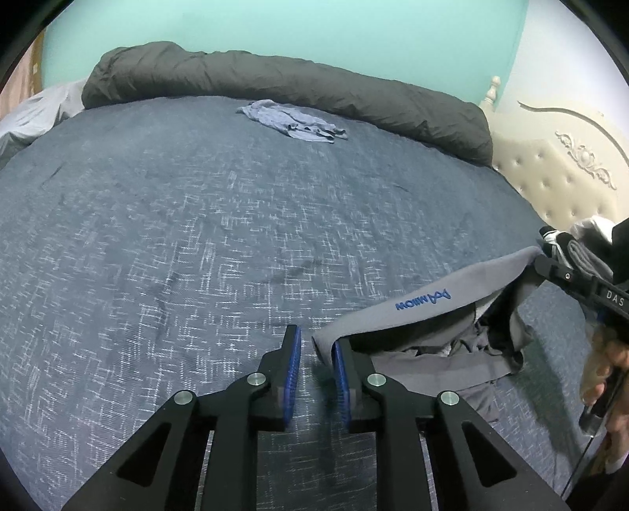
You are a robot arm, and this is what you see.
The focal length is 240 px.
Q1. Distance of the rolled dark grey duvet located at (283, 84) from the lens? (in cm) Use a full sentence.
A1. Along the camera's viewing axis, the rolled dark grey duvet located at (283, 84) is 59.2 centimetres out.

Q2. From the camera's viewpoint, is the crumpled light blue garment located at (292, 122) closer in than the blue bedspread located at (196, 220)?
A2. no

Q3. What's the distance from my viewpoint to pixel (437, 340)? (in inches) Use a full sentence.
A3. Measured from the camera, pixel (437, 340) is 6.3 inches away.

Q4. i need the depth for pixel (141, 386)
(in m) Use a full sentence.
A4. The depth of pixel (141, 386) is 0.111 metres.

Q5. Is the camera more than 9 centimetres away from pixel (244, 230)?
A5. yes

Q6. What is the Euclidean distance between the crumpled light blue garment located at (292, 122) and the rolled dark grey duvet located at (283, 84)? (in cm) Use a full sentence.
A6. The vector from the crumpled light blue garment located at (292, 122) to the rolled dark grey duvet located at (283, 84) has a length of 25.4 centimetres.

